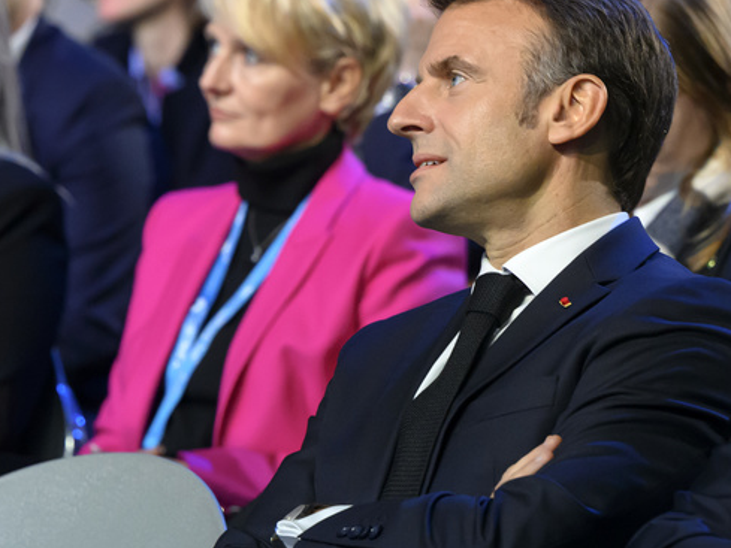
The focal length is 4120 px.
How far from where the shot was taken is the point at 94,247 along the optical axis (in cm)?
978

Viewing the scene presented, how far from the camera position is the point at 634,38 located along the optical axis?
540cm

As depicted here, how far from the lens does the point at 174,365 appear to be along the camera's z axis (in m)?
7.55

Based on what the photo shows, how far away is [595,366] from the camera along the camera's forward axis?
4941 mm

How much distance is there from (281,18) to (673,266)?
235cm

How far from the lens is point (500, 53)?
5.38 m

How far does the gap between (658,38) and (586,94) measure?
194 mm

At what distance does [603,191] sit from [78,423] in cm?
259

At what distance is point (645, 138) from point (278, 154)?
86.2 inches

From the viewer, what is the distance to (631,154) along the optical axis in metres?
5.46

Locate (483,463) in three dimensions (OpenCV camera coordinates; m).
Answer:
(0.14, 0.23, 5.01)

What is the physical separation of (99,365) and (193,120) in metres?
1.09

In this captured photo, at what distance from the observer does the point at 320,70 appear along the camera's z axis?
25.0ft

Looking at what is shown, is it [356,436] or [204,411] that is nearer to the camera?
[356,436]

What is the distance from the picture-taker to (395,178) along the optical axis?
8664 millimetres

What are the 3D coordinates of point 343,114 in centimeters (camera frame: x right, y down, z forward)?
(-4, -30, 773)

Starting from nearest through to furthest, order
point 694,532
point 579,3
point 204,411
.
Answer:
point 694,532, point 579,3, point 204,411

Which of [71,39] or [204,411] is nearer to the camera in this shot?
[204,411]

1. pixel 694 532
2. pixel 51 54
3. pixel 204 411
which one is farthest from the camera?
pixel 51 54

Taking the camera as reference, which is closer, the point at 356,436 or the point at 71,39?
the point at 356,436

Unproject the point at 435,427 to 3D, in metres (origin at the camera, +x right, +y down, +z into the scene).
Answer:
(0.09, 0.19, 5.11)

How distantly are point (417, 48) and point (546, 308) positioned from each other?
4619mm

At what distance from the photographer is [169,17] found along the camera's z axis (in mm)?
11410
